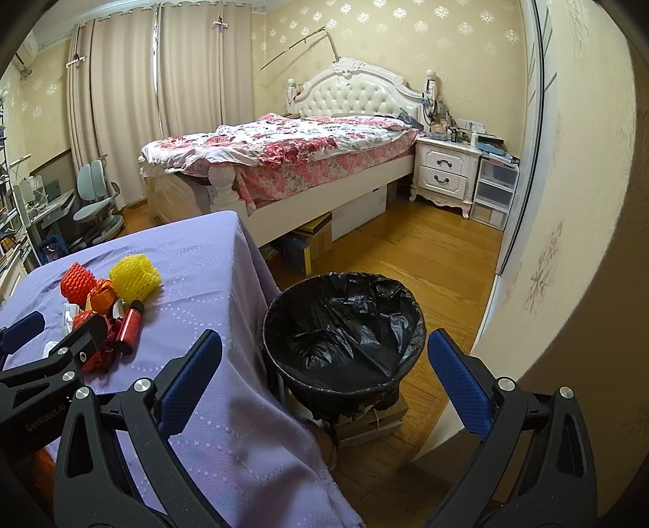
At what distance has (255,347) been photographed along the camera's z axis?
360 millimetres

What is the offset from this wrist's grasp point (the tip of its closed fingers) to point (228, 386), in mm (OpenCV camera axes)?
(-84, 69, 54)

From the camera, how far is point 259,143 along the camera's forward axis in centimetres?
92.4

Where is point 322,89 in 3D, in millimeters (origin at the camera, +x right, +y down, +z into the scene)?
(-35, -1955, 2354)

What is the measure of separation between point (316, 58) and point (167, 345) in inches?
126.93

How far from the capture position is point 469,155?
149.1 centimetres

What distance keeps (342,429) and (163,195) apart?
179.2cm

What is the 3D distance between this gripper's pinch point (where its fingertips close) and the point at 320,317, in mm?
376

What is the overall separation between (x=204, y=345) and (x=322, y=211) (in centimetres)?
118.4

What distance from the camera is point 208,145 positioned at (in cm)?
91.2

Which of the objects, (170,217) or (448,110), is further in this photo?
(448,110)

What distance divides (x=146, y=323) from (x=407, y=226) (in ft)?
5.376

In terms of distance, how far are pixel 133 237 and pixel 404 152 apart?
5.884ft

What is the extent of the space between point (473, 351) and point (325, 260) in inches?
34.18

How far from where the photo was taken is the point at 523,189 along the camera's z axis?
954mm

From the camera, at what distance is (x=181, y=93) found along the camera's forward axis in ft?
6.839

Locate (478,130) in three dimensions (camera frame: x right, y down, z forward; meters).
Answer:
(1.317, -1.139, 1.638)

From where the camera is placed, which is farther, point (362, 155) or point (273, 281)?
point (362, 155)

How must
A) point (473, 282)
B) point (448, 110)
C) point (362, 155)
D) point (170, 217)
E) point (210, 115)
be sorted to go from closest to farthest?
1. point (473, 282)
2. point (362, 155)
3. point (170, 217)
4. point (448, 110)
5. point (210, 115)

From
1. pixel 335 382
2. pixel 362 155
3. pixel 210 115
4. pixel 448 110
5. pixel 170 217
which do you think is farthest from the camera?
pixel 210 115

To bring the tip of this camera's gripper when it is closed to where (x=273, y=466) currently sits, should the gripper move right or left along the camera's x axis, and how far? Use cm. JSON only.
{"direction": "left", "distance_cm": 4.7}

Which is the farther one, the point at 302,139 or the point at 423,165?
the point at 423,165

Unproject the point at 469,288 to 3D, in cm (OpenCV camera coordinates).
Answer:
(73.0, 13.1, 111.9)

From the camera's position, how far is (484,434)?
0.050 m

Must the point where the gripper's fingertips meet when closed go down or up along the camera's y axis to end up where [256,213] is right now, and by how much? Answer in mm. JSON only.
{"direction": "up", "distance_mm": 224}

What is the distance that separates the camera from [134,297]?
24.4 centimetres

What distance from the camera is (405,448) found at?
0.564 meters
